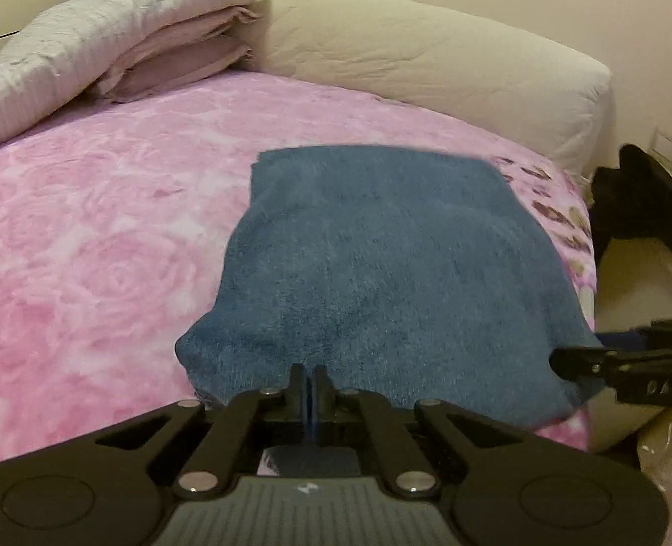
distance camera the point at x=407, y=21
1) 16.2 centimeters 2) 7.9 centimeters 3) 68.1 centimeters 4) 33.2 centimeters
3
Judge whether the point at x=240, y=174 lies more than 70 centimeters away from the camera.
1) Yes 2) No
2
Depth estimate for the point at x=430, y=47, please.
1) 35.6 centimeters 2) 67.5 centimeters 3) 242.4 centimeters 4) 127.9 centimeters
2
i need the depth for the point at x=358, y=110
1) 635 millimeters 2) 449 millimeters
1
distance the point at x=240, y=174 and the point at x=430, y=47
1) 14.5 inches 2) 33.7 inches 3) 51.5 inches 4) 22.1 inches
4
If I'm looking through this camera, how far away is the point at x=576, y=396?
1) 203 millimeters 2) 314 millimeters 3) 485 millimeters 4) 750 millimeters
1
